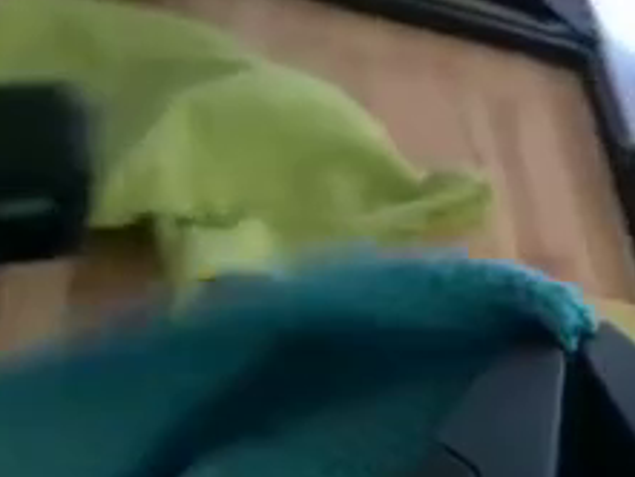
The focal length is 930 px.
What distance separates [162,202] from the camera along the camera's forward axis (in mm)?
486

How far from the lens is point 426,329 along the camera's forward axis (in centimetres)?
11.9

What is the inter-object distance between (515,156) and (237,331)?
55.1cm

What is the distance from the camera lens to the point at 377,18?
0.689 meters

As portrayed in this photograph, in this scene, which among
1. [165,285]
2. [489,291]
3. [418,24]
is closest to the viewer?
[489,291]

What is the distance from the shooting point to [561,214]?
0.632 m

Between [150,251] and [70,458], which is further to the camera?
[150,251]

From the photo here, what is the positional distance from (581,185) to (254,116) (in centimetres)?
26.4

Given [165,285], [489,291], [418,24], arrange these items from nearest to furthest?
[489,291], [165,285], [418,24]

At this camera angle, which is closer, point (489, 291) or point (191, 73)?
point (489, 291)

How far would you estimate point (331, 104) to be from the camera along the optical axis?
0.555m

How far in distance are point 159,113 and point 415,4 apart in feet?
0.899

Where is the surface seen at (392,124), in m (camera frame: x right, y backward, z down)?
(0.052, -0.625, -0.076)

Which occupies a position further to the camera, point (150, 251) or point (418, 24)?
point (418, 24)

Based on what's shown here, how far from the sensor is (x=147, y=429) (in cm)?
13.1

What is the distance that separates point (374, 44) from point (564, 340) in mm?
592

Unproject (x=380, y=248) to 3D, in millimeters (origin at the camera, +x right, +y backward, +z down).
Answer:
(37, -529, 6)

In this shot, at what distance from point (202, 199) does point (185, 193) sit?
10mm

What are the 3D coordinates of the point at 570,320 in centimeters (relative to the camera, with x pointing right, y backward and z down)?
(2.8, -10.2, 0.9)

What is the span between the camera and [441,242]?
0.556 m

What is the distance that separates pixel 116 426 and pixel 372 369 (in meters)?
0.035

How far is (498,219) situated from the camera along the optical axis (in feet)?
1.992

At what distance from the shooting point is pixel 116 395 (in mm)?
131
